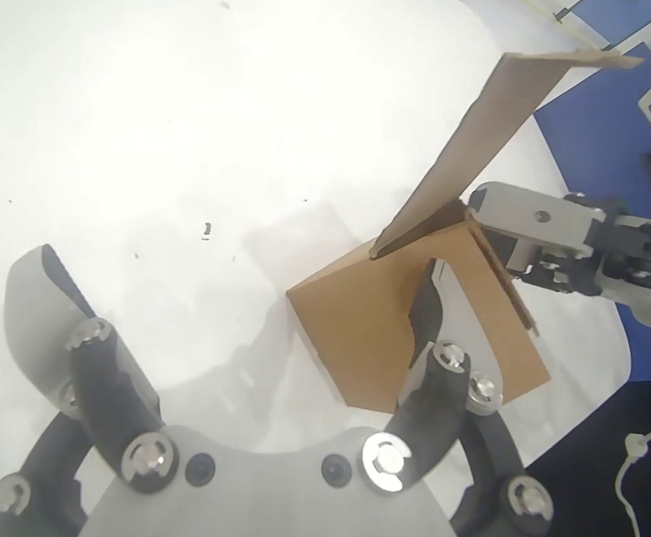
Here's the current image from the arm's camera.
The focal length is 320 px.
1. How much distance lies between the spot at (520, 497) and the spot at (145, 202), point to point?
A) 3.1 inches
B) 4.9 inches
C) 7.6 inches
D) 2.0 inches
C
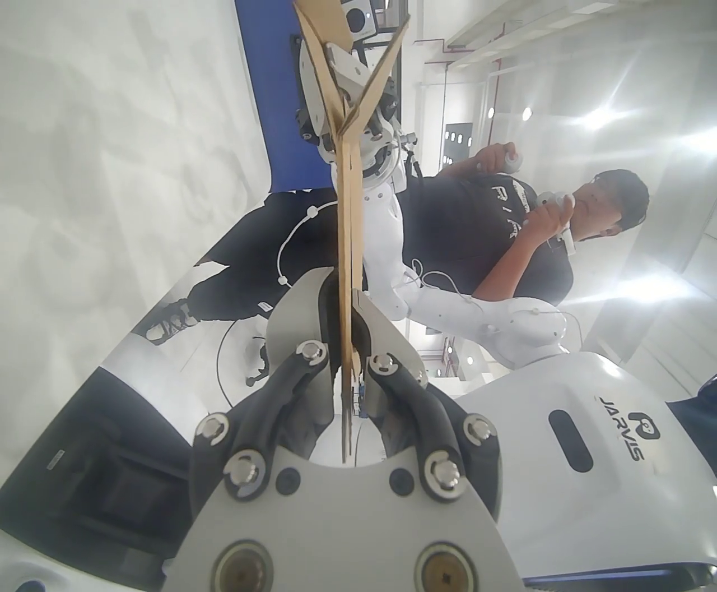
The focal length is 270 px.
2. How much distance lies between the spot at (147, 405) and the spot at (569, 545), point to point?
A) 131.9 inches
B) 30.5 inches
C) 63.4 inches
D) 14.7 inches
B
